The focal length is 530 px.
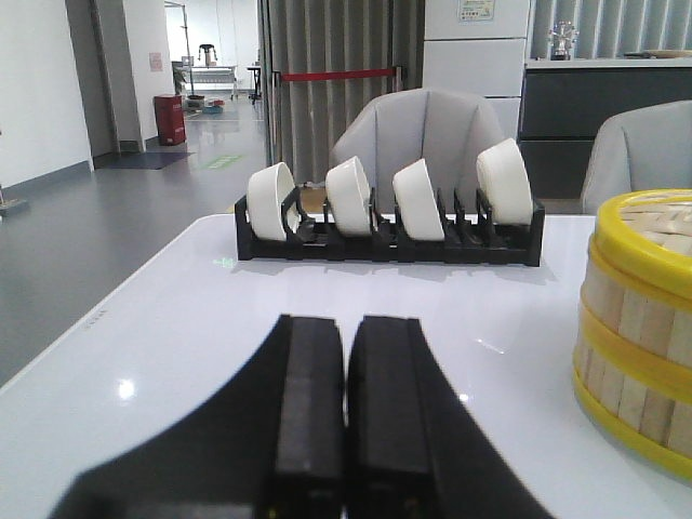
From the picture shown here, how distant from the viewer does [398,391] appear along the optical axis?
0.296 ft

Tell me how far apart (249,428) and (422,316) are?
503 millimetres

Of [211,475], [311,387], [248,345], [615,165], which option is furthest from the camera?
[615,165]

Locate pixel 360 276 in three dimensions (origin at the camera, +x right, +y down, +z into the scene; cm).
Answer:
(1.8, 5.2, 67.6)

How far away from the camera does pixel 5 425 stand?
16.20 inches

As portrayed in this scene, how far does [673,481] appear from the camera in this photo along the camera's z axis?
347 mm

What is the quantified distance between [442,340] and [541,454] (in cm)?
16.3

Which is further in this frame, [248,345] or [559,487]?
[248,345]

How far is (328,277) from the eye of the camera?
0.674m

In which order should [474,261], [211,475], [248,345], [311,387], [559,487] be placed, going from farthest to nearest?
[474,261] → [248,345] → [559,487] → [311,387] → [211,475]

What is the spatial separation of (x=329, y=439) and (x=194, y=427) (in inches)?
0.79

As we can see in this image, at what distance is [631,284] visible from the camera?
1.173 feet

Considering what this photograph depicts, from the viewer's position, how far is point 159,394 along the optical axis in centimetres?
44.5

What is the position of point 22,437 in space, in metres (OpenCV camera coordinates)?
(-0.242, 0.150, 0.398)

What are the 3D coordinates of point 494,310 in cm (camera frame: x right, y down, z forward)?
(16.2, 8.2, 58.1)

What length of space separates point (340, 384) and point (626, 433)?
36.1cm

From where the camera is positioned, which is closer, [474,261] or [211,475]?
[211,475]

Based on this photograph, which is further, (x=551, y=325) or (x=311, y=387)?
(x=551, y=325)

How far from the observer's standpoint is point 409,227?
69.9cm

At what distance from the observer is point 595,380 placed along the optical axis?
15.90 inches

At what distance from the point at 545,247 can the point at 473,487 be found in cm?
74.2

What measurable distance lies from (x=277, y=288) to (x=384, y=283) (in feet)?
0.429

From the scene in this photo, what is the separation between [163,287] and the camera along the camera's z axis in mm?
653
